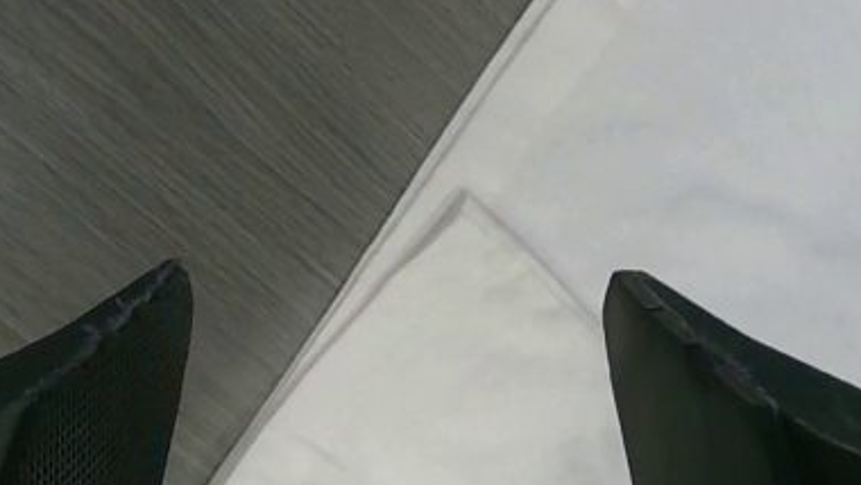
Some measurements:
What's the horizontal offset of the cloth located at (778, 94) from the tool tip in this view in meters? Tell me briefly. 0.143 meters right or so.
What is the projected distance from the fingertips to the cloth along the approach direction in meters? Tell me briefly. Something like 0.165 meters.
